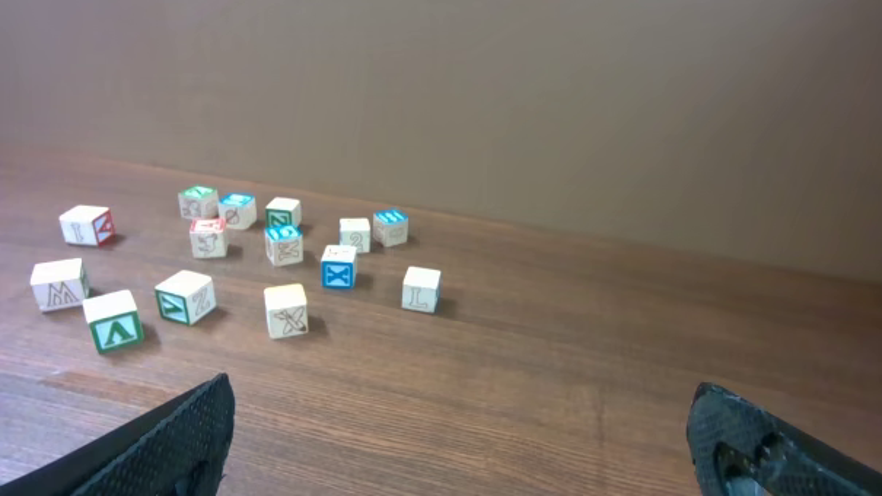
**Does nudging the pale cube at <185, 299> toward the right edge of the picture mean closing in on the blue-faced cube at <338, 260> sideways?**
yes

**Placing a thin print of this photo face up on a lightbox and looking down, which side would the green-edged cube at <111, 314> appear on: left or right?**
left

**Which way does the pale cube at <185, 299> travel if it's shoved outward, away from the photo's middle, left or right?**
left

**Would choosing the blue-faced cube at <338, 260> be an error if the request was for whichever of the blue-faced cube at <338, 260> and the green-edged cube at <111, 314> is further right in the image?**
no

